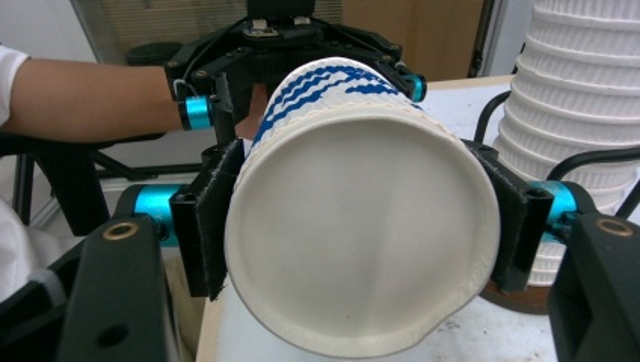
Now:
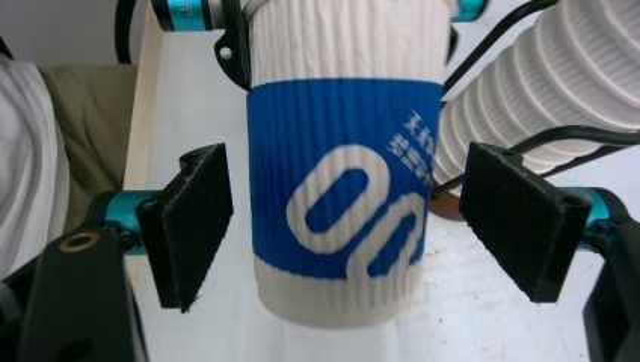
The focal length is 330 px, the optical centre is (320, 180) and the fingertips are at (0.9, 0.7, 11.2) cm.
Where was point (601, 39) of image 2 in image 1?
[555, 91]
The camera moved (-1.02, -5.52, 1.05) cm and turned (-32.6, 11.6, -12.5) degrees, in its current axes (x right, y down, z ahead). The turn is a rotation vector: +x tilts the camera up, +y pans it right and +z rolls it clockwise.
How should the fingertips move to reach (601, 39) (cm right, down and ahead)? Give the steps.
Match in image 1: (555, 91)
Lens distortion: small
With the camera's turn undone = (555, 91) rotated by (32.6, -11.6, 12.5) degrees = (558, -75)
Disparity in y = -75 - 39 = -114 px
Pixels from centre = -75 - 180 = -255 px
Depth = (focal length · move down - pixels from centre · move ahead) / disparity = (330 · (-5.52) - (-255) · 1.05) / (-114) = (-1821.6 - (-267.75)) / (-114) = -1553.85 / (-114) = 13.6 cm
Right of the camera = (x - centre x) · depth / focal length = (601 - 320) · 13.6 / 330 = 11.6 cm
Down from the camera = (y - centre y) · depth / focal length = (39 - 180) · 13.6 / 330 = -5.8 cm
Offset = (right, down, depth) - fingertips = (11.6, -5.8, 13.6) - (0.9, 0.7, 11.2) = (10.7, -6.5, 2.4) cm
Between the fingers? no
